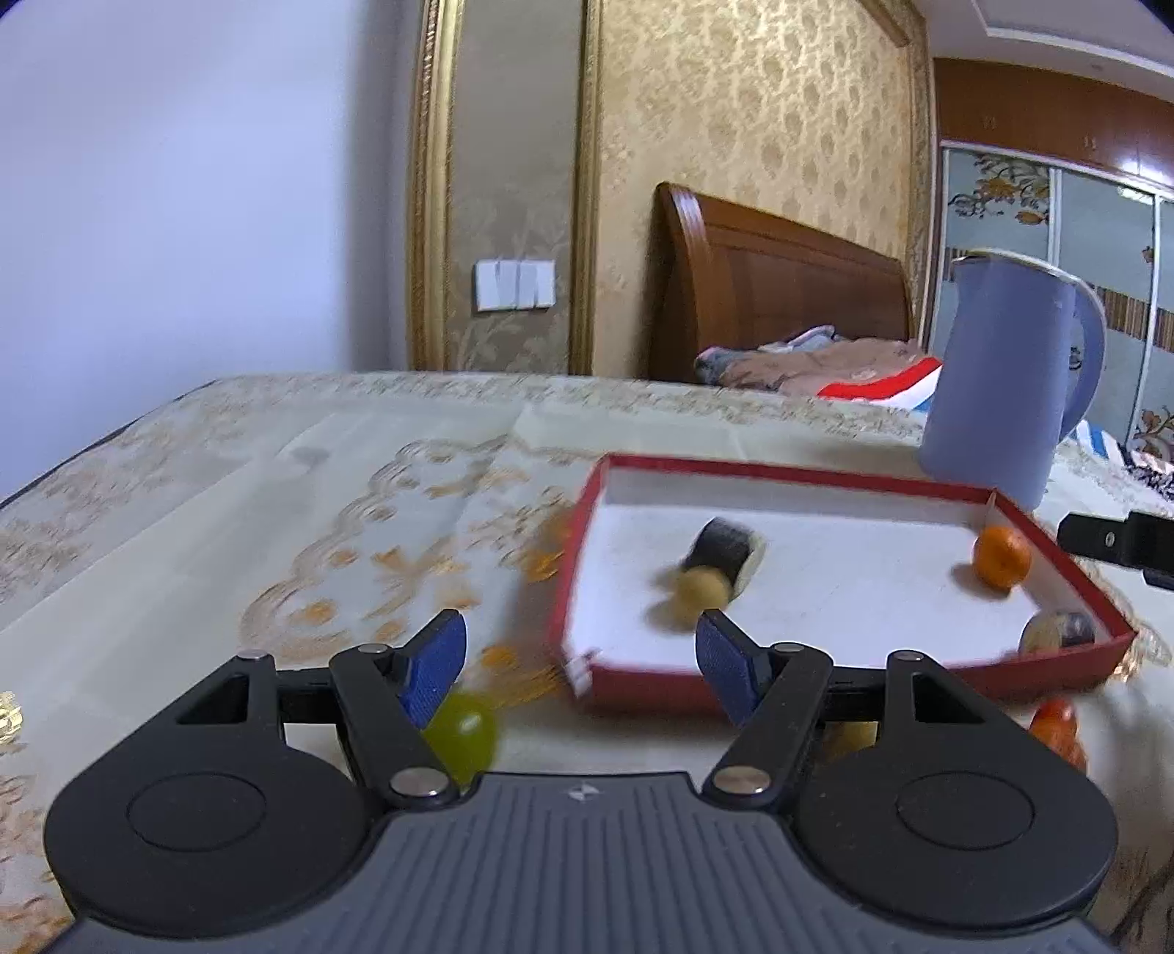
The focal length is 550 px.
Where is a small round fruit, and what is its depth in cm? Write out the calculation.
Location: (703, 588)
Edges: (673, 608), (726, 577)
Span in pixels = √((726 - 673)² + (608 - 577)²) = 61 px
Physical span ≈ 2.9 cm
Distance from the camera = focal length · physical span / span in pixels = 550 · 2.9 / 61 = 26.1 cm
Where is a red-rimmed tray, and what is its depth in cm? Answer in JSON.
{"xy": [866, 571], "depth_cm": 30.1}
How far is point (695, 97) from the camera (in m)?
1.162
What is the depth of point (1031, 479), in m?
0.392
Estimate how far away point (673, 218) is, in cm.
117.9
